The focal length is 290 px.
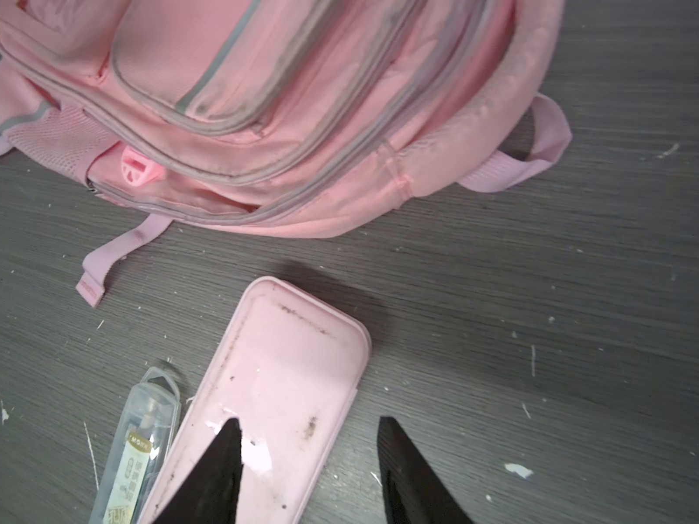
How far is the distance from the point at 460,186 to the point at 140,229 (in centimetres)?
25.4

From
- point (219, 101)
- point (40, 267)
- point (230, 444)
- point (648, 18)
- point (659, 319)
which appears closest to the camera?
point (230, 444)

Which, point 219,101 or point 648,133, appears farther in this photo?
point 648,133

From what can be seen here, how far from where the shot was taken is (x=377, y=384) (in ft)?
0.629

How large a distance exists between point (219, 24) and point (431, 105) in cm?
13.0

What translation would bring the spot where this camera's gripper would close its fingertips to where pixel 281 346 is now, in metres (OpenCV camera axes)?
(-0.029, -0.003, 0.080)

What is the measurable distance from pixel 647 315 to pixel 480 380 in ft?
0.299

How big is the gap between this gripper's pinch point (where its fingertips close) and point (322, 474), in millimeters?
121

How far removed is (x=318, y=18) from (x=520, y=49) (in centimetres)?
9.8

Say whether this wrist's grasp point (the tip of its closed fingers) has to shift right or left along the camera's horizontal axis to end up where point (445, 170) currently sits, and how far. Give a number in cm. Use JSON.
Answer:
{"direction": "right", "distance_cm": 6.2}

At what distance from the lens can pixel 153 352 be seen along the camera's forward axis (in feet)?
0.715

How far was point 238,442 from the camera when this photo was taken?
81 mm

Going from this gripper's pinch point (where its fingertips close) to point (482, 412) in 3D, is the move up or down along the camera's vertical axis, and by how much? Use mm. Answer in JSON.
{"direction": "down", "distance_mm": 31}

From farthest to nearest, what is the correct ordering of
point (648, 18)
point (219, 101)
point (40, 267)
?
point (40, 267) > point (648, 18) > point (219, 101)

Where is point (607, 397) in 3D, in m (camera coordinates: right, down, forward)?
(0.136, 0.068, 0.176)

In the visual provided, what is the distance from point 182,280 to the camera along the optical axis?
0.736 feet

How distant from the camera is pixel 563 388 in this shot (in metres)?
0.179

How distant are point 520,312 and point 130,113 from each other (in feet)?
0.894

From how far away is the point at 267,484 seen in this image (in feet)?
0.533

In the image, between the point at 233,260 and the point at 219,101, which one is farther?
the point at 233,260

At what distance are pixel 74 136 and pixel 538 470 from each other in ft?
1.242

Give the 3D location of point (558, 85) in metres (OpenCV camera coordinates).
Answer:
(0.131, -0.106, 0.207)

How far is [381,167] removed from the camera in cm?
15.9

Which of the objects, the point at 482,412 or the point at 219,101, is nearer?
the point at 219,101

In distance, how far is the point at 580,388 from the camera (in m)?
0.178

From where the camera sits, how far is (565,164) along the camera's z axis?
0.652 feet

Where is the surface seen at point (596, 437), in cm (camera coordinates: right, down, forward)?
(12.9, 8.7, 17.4)
